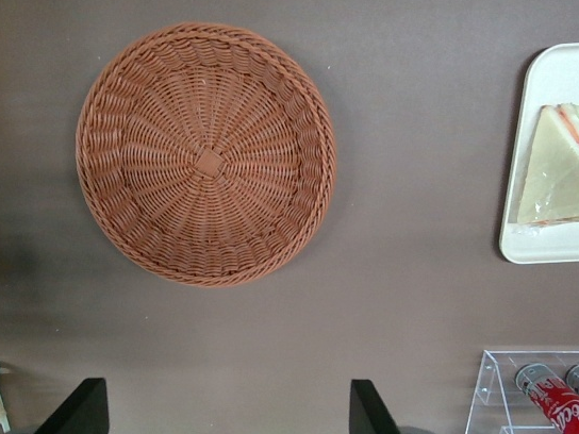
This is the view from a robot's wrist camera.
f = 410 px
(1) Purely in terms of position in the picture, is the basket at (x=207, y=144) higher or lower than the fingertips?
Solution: higher
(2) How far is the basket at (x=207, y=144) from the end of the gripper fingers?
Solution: about 0.382 m
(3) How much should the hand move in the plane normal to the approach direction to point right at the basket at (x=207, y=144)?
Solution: left 0.052 m and up 0.126 m
